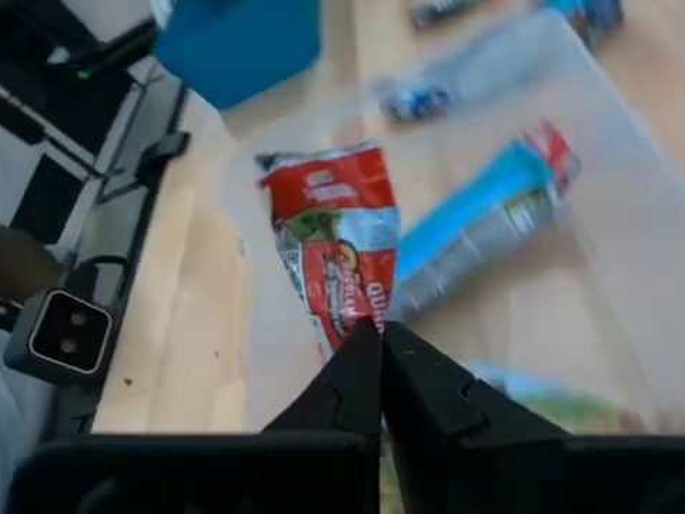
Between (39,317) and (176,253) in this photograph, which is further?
(176,253)

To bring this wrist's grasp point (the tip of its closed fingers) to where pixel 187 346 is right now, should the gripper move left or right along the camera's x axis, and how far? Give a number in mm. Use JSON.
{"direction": "left", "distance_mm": 99}

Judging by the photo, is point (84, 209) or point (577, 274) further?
point (84, 209)

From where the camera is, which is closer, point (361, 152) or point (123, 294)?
point (361, 152)

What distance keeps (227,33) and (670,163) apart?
294mm

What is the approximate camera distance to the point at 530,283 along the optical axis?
0.633ft

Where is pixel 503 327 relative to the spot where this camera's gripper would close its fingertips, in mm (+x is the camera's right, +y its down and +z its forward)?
(56, 9, 79)

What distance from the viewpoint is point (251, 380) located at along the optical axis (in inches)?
9.15

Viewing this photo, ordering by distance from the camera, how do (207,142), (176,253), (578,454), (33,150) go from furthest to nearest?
(33,150), (207,142), (176,253), (578,454)

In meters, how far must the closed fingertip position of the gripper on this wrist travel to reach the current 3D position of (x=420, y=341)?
0.02

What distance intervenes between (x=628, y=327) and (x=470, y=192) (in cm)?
7.6

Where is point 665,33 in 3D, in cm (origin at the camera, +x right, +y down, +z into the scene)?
(15.8, -10.9, 22.9)

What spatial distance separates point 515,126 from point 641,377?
138mm

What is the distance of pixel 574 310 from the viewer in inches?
7.05

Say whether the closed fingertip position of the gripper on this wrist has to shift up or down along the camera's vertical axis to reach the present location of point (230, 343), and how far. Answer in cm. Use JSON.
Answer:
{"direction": "down", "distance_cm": 2.8}

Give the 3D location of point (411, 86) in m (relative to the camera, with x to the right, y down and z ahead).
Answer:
(0.040, -0.098, 0.268)

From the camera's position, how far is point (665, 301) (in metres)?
0.17

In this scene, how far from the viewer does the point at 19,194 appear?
201.6 cm

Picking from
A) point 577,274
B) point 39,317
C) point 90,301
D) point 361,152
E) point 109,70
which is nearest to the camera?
point 361,152

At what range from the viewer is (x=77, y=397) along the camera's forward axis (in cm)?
28.3

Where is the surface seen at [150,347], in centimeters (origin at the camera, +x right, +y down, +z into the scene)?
(-11.8, 5.6, 28.1)

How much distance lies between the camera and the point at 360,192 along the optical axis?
10.2 centimetres

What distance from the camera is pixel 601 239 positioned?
0.622ft

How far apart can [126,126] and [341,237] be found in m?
3.03

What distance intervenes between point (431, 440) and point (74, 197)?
2633mm

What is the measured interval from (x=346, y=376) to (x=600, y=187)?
0.18 m

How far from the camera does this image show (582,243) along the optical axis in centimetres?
19.2
